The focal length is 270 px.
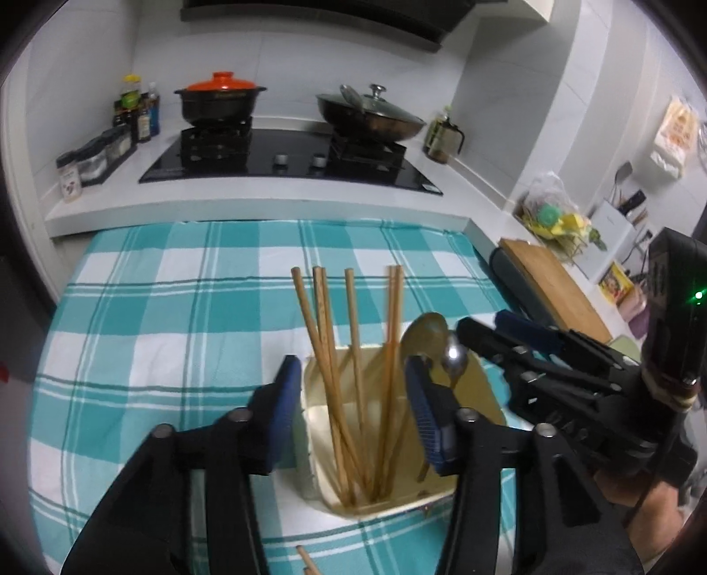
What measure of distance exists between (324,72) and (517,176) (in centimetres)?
73.2

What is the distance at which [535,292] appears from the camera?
44.4 cm

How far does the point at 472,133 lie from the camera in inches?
32.24

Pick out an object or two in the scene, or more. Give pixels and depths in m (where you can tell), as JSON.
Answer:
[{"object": "teal checked tablecloth", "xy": [176, 309], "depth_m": 0.318}, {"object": "wok", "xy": [371, 115], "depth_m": 0.542}, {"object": "cream utensil holder", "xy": [442, 495], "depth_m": 0.137}, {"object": "loose chopstick", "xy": [306, 562]}, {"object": "orange-lidded pot", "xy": [219, 100], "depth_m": 0.460}]

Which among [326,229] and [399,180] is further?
[399,180]

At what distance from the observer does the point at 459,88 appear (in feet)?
2.692

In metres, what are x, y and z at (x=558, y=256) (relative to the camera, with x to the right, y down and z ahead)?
(0.620, -0.109, 0.641)

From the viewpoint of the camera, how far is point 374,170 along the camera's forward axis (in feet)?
2.171

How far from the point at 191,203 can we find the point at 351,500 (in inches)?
20.05

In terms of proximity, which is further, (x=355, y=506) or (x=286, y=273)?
(x=286, y=273)

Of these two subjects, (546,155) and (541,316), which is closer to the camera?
(541,316)

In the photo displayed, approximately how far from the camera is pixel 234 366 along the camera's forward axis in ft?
0.955

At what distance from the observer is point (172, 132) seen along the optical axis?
0.674 metres

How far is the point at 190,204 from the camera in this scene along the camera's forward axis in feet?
1.365

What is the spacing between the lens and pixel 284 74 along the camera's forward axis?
2.279 feet

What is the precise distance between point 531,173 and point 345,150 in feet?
1.889

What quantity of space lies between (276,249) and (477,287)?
0.392 meters

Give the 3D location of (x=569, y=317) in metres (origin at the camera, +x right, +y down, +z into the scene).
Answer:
(0.415, 0.047, 0.395)
